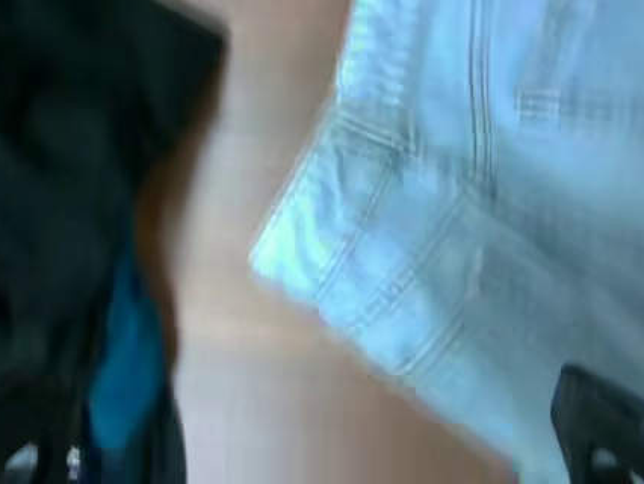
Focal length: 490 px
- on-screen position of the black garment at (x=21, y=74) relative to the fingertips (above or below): above
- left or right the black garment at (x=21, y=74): left
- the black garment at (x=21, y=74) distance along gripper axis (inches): 7
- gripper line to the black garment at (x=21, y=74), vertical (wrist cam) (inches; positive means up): 1
